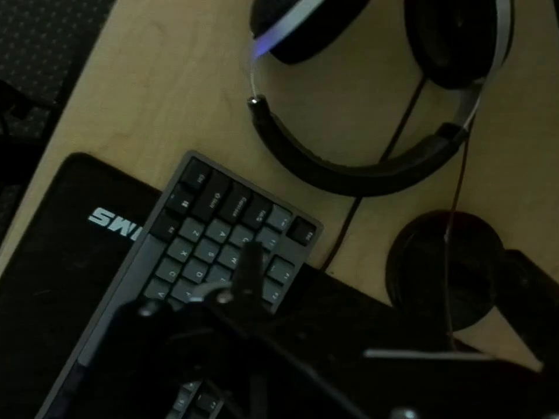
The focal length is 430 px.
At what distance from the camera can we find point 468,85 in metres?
0.338

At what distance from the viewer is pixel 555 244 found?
0.436 meters

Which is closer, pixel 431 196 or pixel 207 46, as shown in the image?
pixel 207 46

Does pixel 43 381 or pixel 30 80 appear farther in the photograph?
pixel 30 80

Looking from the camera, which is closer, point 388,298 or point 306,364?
point 306,364

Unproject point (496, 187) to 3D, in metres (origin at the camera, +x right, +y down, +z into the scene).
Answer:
(0.218, -0.022, 0.417)

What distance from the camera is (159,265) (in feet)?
1.153

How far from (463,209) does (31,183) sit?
15.25 inches

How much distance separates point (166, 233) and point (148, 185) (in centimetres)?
4.9

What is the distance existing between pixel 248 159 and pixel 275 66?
83 mm

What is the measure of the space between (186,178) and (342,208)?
14.4cm

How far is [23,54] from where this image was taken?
1.063 metres

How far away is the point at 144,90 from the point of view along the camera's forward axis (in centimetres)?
35.9

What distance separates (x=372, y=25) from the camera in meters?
0.376

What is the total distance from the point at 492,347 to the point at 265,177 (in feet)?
0.997

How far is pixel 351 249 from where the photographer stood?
404mm

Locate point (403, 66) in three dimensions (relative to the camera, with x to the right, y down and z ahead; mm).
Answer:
(113, -130, 383)

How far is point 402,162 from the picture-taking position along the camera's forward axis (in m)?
0.343

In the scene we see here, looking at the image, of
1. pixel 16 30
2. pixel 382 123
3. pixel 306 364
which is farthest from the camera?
pixel 16 30

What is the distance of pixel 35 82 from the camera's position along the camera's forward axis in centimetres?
107.4

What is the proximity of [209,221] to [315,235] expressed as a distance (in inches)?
3.52

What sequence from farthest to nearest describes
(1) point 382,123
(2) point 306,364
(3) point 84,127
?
(1) point 382,123, (3) point 84,127, (2) point 306,364

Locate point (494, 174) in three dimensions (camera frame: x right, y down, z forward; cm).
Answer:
(21.5, -3.5, 41.5)
